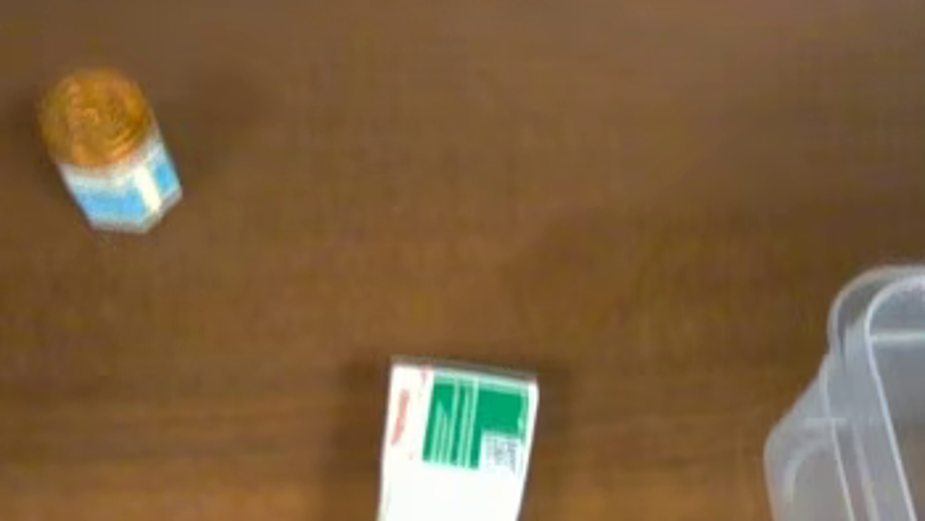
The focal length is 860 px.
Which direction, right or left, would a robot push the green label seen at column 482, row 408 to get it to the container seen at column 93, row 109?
Left.

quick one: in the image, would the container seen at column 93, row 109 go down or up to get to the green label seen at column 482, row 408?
Down.

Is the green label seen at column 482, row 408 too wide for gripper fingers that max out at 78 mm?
No.

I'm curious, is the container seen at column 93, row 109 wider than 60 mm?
No.

